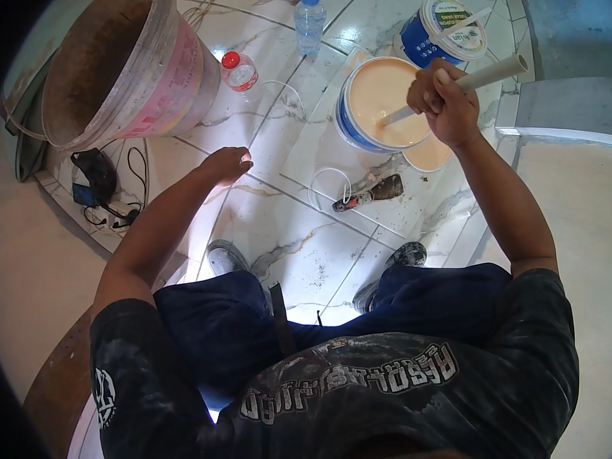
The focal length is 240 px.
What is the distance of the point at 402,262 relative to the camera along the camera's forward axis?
633 millimetres

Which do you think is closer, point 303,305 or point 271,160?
point 271,160

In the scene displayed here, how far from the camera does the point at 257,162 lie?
575 mm

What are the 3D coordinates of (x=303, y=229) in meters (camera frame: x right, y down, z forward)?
(-0.008, -0.001, 0.635)

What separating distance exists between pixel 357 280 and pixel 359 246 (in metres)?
0.108

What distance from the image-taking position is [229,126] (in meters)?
0.546

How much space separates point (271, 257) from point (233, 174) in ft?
0.957

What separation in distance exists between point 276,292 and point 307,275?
27.6 centimetres

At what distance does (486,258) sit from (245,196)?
2.305ft

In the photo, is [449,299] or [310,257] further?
[310,257]

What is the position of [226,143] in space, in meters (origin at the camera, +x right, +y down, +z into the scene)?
(-0.212, -0.220, 0.560)

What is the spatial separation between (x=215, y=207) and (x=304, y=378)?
0.508 meters

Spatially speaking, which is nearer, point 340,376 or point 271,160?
point 340,376

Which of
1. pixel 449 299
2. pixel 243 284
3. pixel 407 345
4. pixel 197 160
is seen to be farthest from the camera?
pixel 197 160

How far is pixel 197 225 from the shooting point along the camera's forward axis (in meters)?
0.625

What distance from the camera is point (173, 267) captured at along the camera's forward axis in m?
0.570

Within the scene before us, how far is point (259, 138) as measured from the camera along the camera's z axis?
0.558 metres

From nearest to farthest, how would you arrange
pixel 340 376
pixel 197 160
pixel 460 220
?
1. pixel 340 376
2. pixel 197 160
3. pixel 460 220

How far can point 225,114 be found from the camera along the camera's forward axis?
53.2 cm

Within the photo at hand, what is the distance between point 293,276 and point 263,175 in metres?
0.296

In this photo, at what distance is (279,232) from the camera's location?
63.9 cm

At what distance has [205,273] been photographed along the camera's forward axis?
0.676 metres

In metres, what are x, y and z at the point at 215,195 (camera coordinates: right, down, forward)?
(-0.242, -0.089, 0.595)
